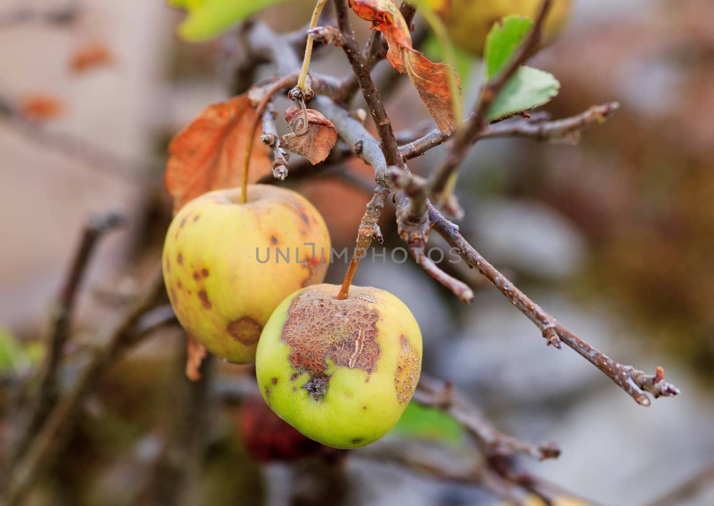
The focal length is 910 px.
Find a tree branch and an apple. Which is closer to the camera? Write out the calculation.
Tree branch: at (64, 325), depth ≈ 47.2 cm
Apple: at (241, 263), depth ≈ 31.5 cm
Comparison: 31.5 < 47.2
Closer to the camera: apple
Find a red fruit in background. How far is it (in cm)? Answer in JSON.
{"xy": [271, 434], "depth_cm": 45.8}
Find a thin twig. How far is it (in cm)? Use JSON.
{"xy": [553, 327], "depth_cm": 27.1}
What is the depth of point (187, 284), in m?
0.324
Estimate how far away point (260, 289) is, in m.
0.317
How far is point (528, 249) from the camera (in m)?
1.129
